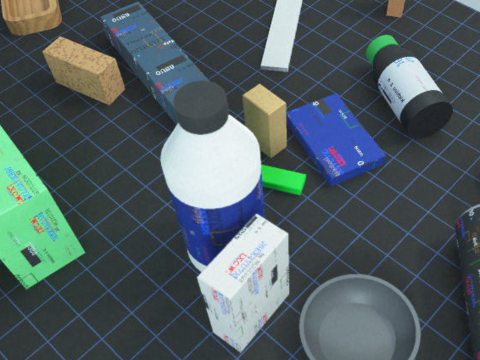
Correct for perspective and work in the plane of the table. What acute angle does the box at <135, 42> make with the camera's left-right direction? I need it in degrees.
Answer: 58
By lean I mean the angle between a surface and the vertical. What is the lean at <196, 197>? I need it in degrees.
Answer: 0
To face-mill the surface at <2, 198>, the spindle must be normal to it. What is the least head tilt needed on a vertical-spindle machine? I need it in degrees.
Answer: 0
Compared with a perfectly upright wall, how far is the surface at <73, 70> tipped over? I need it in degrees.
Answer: 0
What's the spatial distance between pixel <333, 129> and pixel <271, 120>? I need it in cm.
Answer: 6.5
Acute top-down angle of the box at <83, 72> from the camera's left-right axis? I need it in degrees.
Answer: 32
